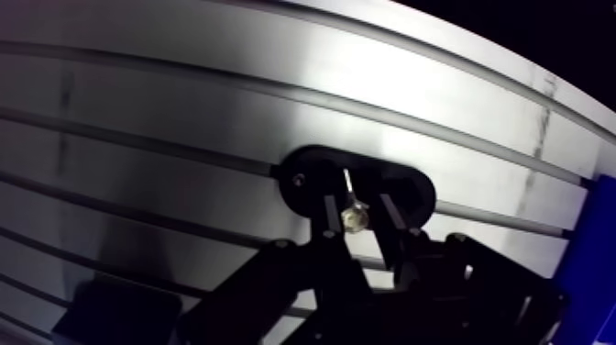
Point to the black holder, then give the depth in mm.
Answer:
(302, 179), 213 mm

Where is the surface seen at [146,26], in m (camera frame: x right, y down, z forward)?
(-0.093, -0.094, 0.192)

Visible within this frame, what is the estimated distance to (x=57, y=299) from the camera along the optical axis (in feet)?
0.78

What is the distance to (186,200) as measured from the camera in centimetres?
22.0

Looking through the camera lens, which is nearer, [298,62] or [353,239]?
[298,62]

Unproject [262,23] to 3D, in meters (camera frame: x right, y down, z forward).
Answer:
(-0.019, -0.092, 0.197)

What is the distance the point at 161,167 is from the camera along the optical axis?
21.4 centimetres

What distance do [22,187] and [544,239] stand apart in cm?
43.1

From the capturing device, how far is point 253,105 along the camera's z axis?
8.21 inches

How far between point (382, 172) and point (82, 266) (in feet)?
0.75

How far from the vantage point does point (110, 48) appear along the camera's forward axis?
0.19 metres

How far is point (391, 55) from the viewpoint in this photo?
0.20m

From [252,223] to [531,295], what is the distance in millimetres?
171

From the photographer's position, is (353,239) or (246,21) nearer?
(246,21)

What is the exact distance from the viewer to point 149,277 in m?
0.24

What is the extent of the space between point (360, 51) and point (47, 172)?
23.2cm

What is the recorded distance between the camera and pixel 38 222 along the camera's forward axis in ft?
0.71

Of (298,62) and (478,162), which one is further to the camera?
(478,162)
